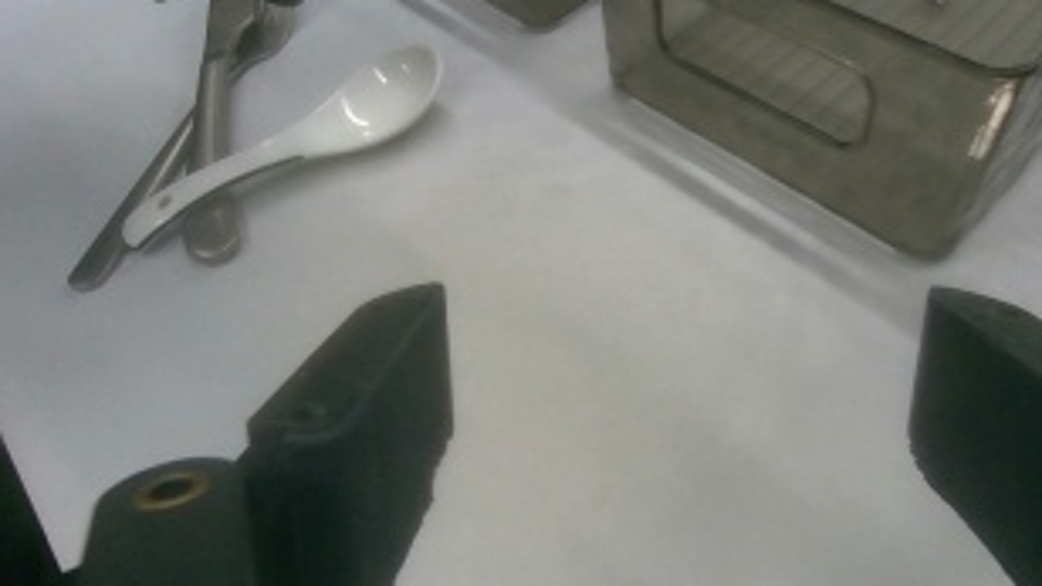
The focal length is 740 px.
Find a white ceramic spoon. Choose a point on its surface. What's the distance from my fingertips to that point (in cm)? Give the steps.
Where the fingertips would meet: at (672, 324), depth ~ 11.2 cm
White ceramic spoon: at (383, 96), depth ~ 30.3 cm
Forward = object depth - fingertip depth = 30.3 - 11.2 = 19.1 cm
Right of the fingertips ~ -10.4 cm
Down from the fingertips ~ -8.3 cm
Straight-line distance = sqrt(forward**2 + right**2 + down**2) = sqrt(19.1**2 + (-10.4)**2 + (-8.3)**2) = 23.3 cm
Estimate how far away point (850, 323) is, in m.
0.228
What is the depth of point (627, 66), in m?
0.285
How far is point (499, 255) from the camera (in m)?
0.255
